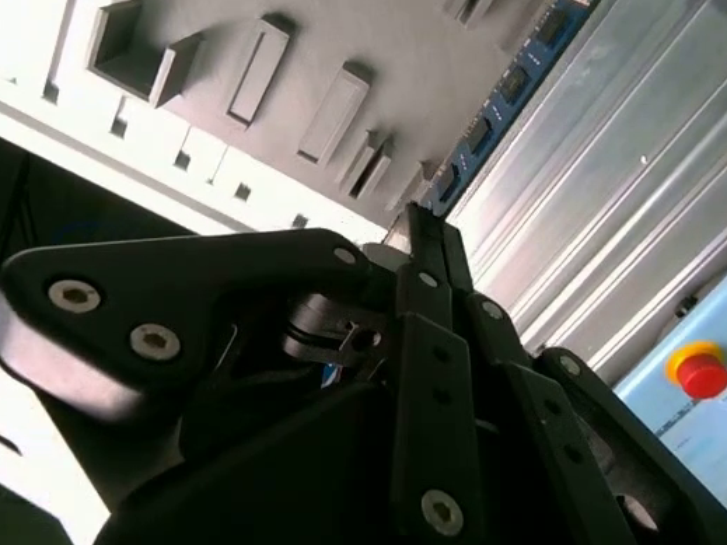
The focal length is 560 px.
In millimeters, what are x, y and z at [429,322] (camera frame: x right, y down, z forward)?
(13, 10, 105)

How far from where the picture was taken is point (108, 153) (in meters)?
0.34

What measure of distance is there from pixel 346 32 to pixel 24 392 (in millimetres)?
262

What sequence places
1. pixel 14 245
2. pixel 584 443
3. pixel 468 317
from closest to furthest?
pixel 584 443 < pixel 468 317 < pixel 14 245

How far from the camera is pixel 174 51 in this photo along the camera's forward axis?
0.871 ft

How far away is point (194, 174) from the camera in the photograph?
1.137ft

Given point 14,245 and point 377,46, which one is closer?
point 377,46

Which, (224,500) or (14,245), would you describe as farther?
(14,245)

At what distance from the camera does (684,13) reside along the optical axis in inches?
11.14

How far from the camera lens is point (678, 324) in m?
0.35

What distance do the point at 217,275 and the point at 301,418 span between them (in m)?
0.03

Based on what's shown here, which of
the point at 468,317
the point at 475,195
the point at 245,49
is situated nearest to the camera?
the point at 468,317

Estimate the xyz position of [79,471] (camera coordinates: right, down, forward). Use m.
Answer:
(-0.035, 0.024, 0.068)

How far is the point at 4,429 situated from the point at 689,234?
376 millimetres

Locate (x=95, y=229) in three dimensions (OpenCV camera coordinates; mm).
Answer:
(-599, -97, 1266)

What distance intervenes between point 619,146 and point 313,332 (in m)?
0.28

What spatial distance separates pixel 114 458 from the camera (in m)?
0.07

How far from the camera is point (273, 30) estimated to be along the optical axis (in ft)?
0.93

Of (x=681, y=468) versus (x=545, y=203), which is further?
(x=545, y=203)

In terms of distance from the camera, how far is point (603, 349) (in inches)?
15.67

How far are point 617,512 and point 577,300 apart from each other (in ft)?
1.05

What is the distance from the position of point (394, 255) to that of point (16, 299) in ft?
0.28

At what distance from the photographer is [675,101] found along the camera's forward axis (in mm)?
306
